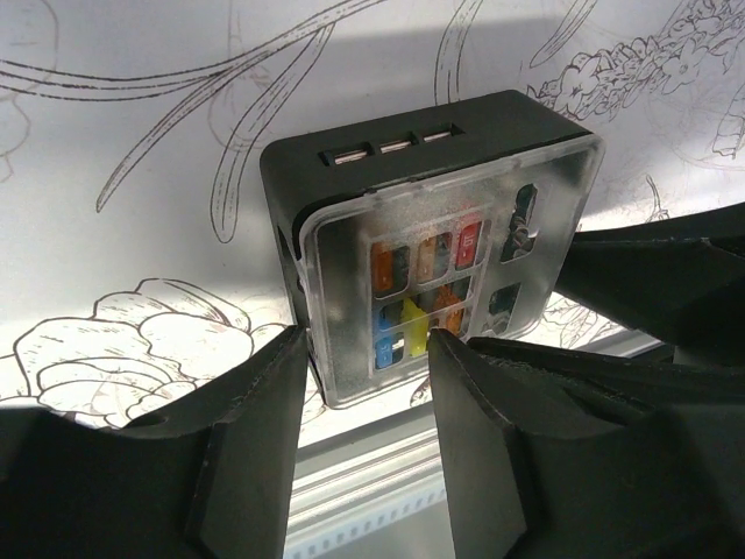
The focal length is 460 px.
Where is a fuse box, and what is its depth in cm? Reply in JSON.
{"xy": [423, 220], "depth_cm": 11.5}
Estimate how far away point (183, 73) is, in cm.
10.2
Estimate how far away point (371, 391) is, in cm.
15.6
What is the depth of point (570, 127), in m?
0.122
